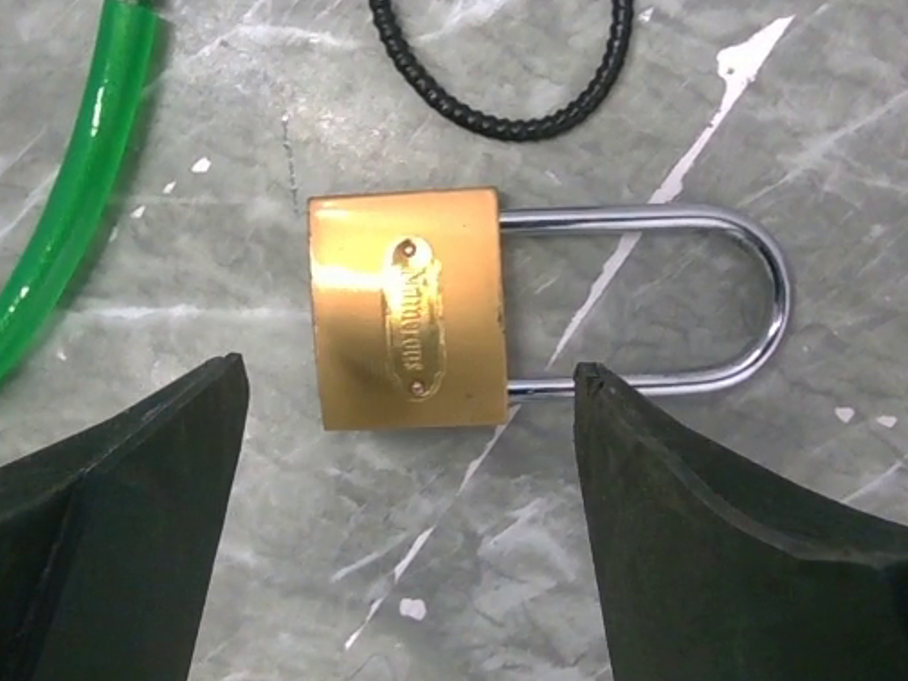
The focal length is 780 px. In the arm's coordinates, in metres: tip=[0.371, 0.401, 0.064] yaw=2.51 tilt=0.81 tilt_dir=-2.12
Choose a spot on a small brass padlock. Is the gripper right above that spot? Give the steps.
Small brass padlock: pixel (406, 267)
Where the gripper would land: (422, 347)
Offset right in the picture ≈ -0.004 m
Offset up in the picture ≈ 0.019 m
Picture right, in the arm's axes = (cos(yaw), sin(yaw)) = (cos(2.51), sin(2.51)) = (-0.807, 0.590)
Picture up, in the arm's axes = (-sin(yaw), cos(yaw)) = (-0.590, -0.807)
Move = offset right × picture right + offset up × picture up = -0.004 × (-0.807, 0.590) + 0.019 × (-0.590, -0.807) = (-0.008, -0.018) m
New position = tip + move = (0.371, 0.401) + (-0.008, -0.018) = (0.363, 0.383) m
Length of the move = √((-0.008)² + (-0.018)²) = 0.01970 m
Lined up (within 0.02 m)? 0.01970 < 0.02, so yes
